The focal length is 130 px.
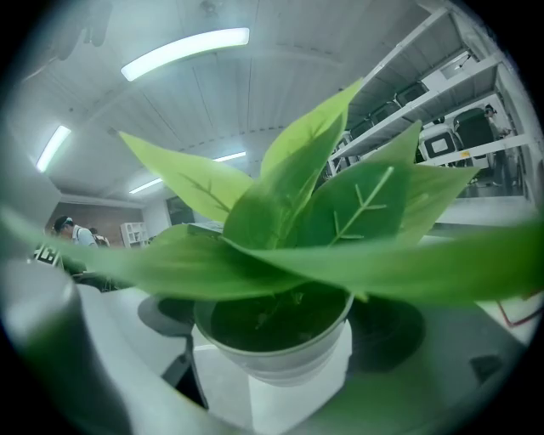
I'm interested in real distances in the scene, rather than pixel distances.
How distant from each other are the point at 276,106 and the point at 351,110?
4.993ft

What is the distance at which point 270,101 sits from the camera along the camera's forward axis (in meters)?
1.855

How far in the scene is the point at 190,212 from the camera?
174.20 inches

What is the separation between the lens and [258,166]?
460.7 cm

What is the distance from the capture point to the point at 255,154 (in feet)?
12.509

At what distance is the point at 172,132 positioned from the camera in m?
1.733

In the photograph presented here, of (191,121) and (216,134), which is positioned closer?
(191,121)

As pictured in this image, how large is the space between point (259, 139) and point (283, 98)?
135.9 cm

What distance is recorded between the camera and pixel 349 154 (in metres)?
1.376

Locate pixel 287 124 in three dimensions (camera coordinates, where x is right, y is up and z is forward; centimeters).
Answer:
(40.3, 218.4, 269.2)

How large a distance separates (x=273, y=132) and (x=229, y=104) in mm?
1478

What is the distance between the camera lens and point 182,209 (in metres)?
4.331

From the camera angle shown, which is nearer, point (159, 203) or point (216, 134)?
point (216, 134)

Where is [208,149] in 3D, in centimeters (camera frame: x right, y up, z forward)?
(-152.5, 160.1, 276.4)

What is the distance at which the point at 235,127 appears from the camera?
7.581 ft

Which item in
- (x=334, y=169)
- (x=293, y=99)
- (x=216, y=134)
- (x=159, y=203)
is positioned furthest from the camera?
(x=159, y=203)

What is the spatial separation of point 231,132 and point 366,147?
100.35 inches

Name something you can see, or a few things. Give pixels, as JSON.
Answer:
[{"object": "small white pot", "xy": [274, 355]}]
